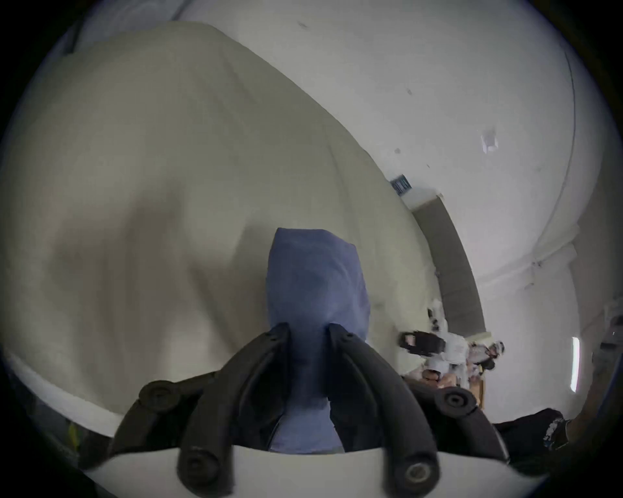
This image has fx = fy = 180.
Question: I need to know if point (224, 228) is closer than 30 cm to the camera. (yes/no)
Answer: yes

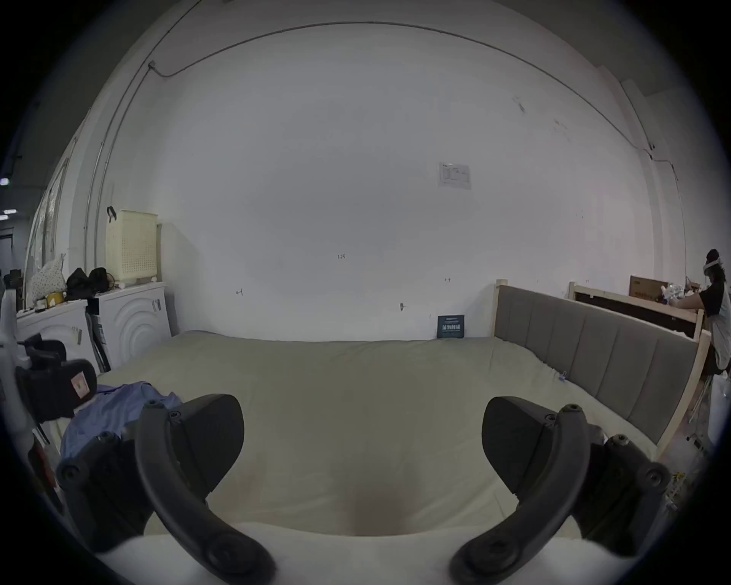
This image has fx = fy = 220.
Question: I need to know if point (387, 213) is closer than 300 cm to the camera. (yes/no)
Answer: yes

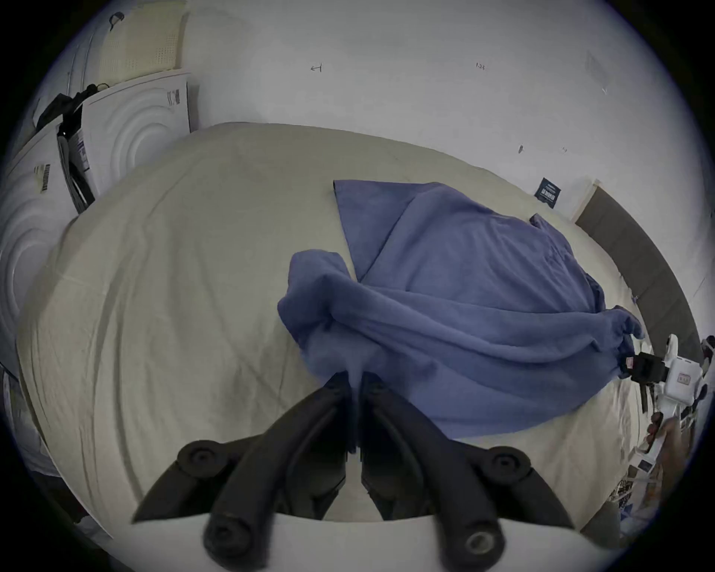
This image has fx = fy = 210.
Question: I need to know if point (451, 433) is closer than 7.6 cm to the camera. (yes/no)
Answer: no

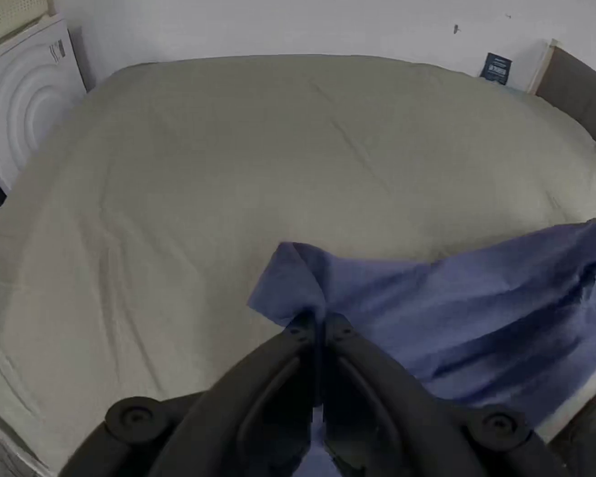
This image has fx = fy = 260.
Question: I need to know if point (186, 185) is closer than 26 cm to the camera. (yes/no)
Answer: no

